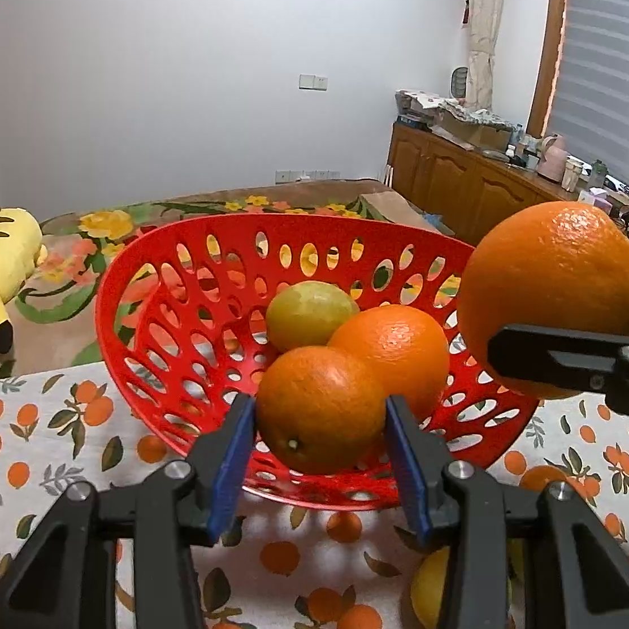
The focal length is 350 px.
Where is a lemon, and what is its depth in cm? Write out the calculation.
Pixel: (312, 314)
Edge pixels: (273, 346), (335, 285)
Span in the image = sqrt((335 - 273)^2 + (346 - 285)^2) = 87 px
Physical span ≈ 6.2 cm
Distance from the camera = focal length * physical span / span in the image = 350 * 6.2 / 87 = 24.9 cm
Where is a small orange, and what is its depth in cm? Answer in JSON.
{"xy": [321, 410], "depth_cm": 10.0}
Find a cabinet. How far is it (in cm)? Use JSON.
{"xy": [467, 192], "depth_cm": 160.4}
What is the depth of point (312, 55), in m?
1.563
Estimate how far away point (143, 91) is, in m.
1.347
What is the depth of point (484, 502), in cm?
6.4
